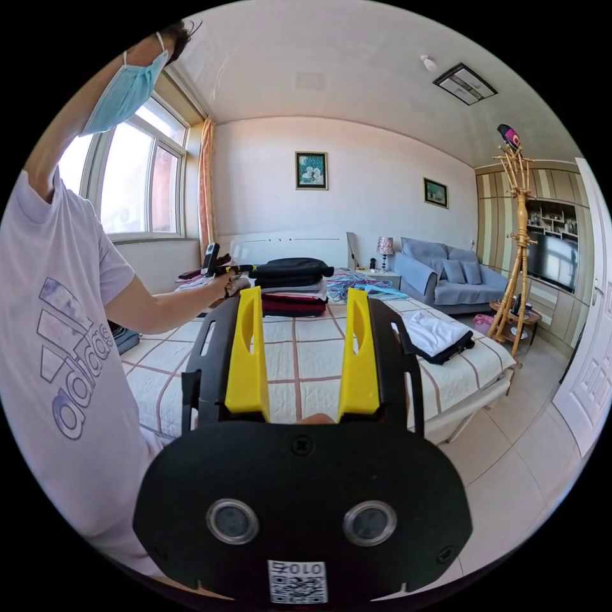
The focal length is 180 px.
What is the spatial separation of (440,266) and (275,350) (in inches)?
126.01

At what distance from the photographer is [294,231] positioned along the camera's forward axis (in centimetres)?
251.7

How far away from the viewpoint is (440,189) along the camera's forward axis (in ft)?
7.75

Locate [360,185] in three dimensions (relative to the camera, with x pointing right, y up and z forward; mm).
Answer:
(908, 2019, 2365)

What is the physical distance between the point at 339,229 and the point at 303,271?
212.9cm

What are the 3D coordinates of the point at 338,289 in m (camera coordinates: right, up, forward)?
(0.254, 0.161, 1.273)

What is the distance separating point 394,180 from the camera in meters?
2.33

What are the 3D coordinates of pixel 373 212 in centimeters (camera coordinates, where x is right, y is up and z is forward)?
(112.1, 159.7, 250.9)

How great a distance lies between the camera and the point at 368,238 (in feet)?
8.64

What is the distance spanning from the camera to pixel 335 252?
2.62m

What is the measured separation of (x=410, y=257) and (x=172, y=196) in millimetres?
3606

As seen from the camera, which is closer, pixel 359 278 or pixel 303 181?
pixel 359 278

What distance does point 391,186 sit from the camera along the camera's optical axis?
93.38 inches

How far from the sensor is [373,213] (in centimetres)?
251.2

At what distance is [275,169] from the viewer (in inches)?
87.39

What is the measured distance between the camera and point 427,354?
0.52 metres

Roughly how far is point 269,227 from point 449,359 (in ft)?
8.77

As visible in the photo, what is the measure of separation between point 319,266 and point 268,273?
0.25 meters

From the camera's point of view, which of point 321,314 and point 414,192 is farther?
point 414,192

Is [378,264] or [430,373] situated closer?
[430,373]

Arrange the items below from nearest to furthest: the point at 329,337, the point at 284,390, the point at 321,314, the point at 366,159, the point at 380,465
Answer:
the point at 380,465 < the point at 284,390 < the point at 329,337 < the point at 321,314 < the point at 366,159

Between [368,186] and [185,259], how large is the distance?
2879 mm

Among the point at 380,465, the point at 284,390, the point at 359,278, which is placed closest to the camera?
the point at 380,465
